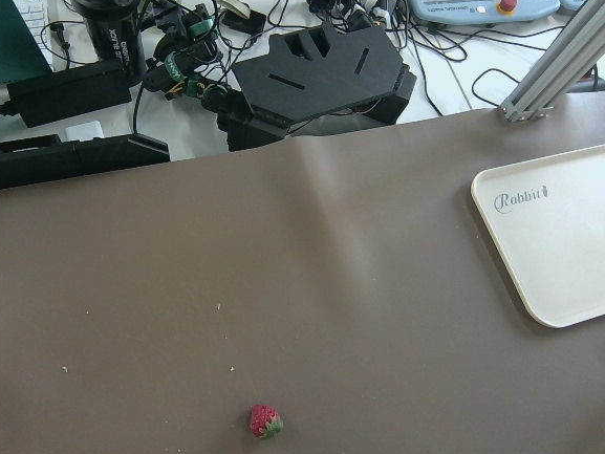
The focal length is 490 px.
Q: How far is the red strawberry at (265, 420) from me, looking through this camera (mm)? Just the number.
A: 494
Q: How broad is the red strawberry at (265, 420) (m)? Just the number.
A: 0.032
